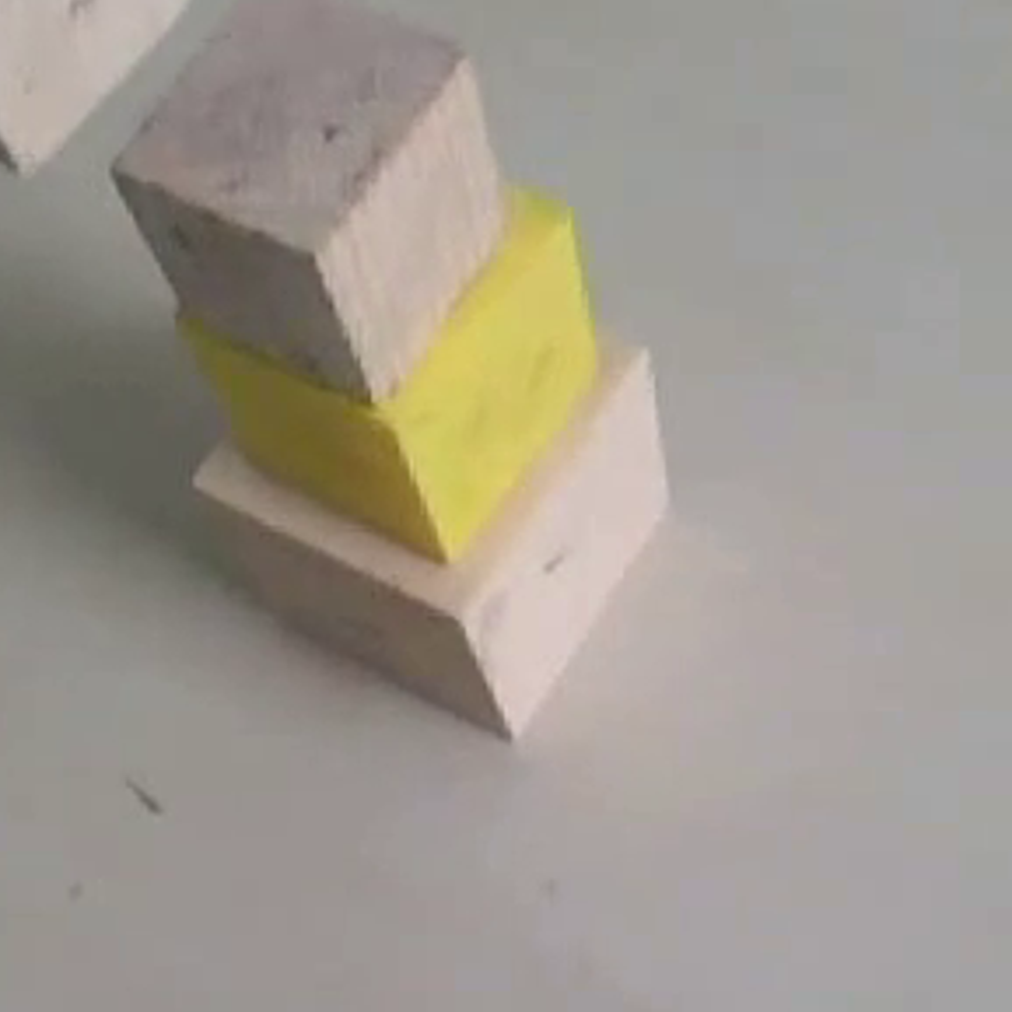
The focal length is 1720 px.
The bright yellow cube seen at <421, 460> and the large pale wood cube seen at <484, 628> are 6.1 centimeters apart.
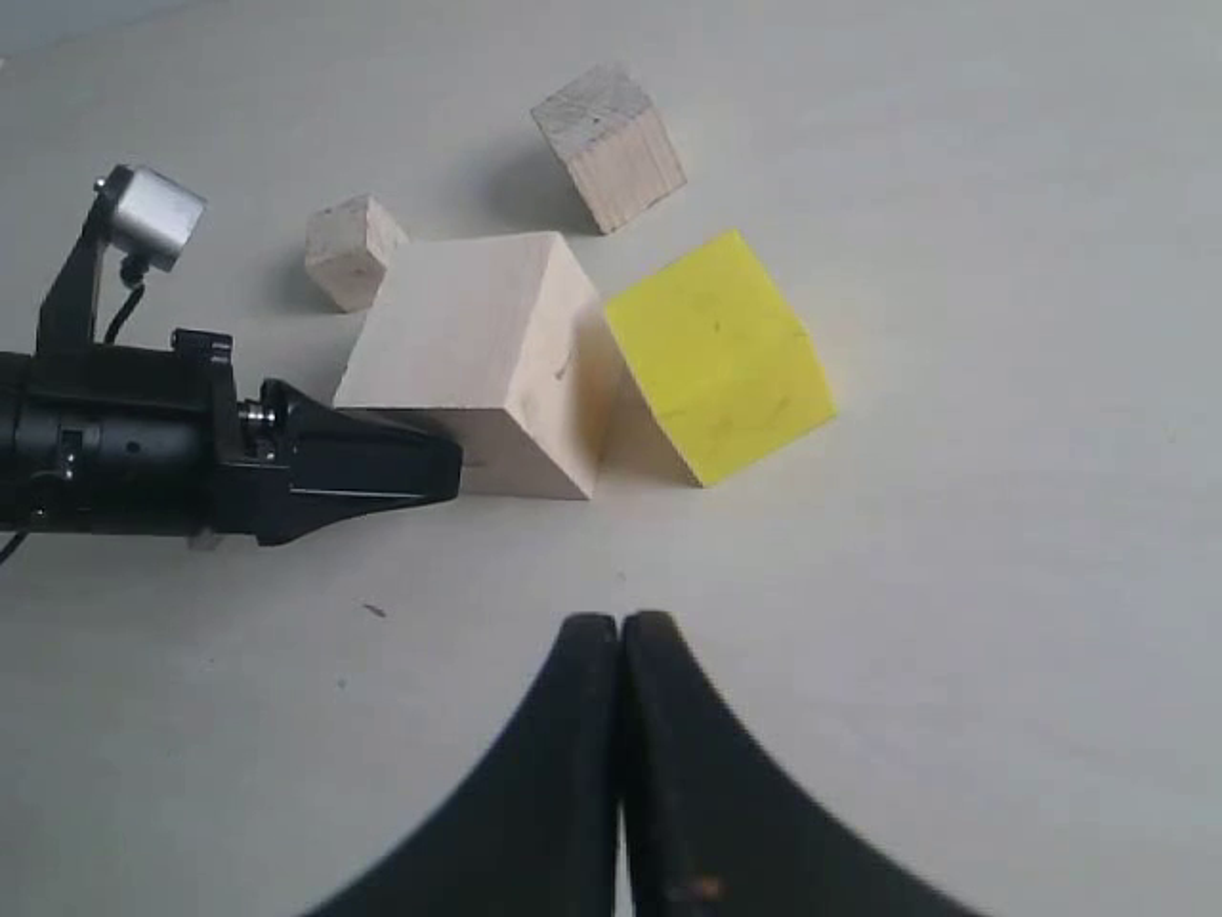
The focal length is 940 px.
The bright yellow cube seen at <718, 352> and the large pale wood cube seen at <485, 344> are 8.7 centimeters apart.
